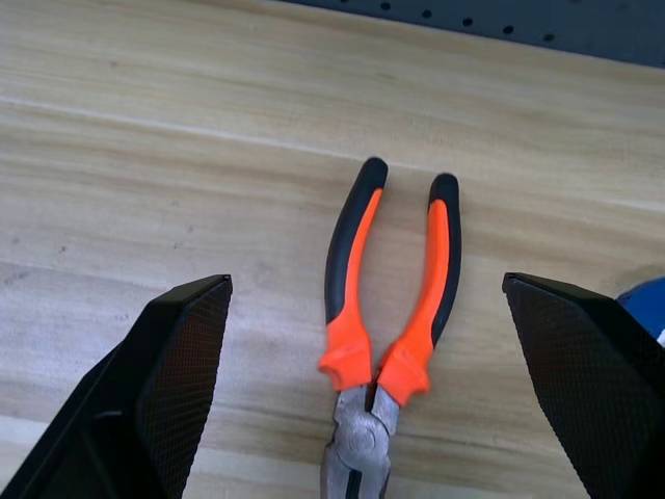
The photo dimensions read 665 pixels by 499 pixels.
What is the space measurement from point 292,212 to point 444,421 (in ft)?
0.381

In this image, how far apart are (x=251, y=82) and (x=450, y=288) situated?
16.0cm

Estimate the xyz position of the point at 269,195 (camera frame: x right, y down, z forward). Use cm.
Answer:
(-2.9, -2.7, 20.6)

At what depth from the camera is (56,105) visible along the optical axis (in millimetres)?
215

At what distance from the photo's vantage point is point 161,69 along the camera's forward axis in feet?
0.760

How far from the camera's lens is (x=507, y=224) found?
21.2 cm

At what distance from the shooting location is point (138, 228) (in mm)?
193

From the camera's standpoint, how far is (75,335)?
0.562 feet

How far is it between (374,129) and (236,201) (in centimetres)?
8.7

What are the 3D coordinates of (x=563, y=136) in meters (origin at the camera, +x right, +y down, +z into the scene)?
(0.143, -0.069, 0.246)

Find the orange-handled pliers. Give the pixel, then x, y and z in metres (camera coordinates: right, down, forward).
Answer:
(348, 348), at (0.008, 0.039, 0.161)

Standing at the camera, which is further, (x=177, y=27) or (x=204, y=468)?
(x=177, y=27)

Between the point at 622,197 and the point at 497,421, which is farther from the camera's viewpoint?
the point at 622,197

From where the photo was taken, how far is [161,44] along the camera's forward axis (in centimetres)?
23.9

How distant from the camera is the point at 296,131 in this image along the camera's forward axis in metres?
0.224

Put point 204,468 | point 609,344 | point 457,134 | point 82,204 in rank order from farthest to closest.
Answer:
1. point 457,134
2. point 82,204
3. point 204,468
4. point 609,344

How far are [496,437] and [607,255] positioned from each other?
11.6 cm

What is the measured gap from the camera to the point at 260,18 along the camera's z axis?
257 millimetres
